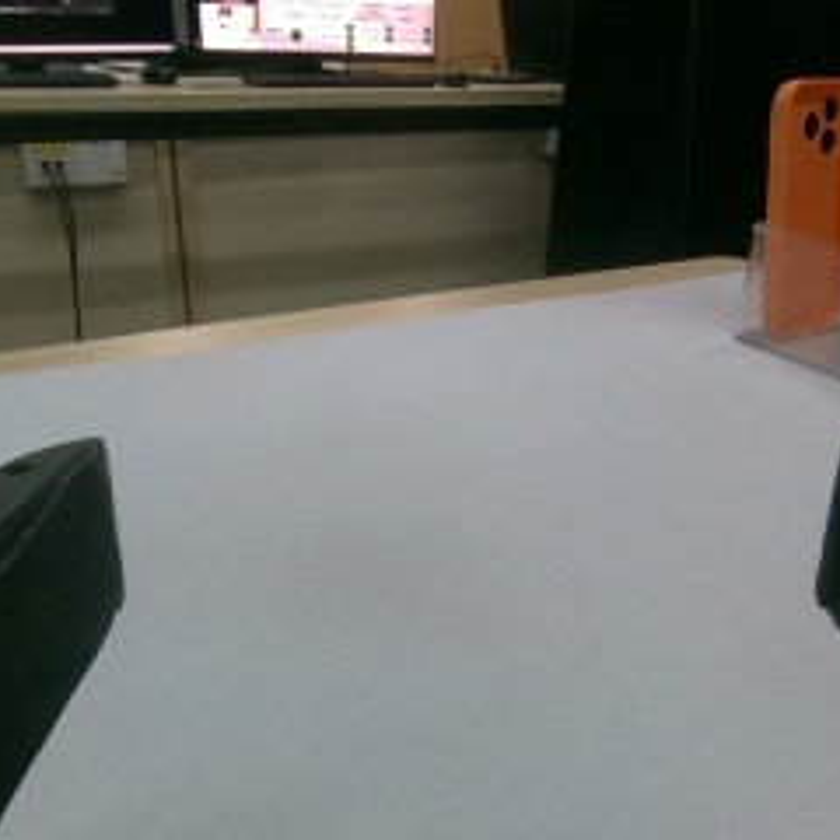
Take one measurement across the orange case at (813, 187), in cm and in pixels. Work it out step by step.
Real size ≈ 14.8 cm
Edge pixels: (806, 331), (819, 80)
Apparent size = √((819 − 806)² + (331 − 80)²) = 251 px
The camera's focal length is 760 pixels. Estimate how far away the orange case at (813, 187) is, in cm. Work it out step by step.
Distance = focal length × real size / apparent size = 760 × 14.8 / 251 = 44.8 cm
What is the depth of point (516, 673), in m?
0.224
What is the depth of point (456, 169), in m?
1.733
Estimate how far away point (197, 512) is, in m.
0.294
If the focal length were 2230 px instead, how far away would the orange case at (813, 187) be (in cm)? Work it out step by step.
Distance = focal length × real size / apparent size = 2230 × 14.8 / 251 = 131.5 cm
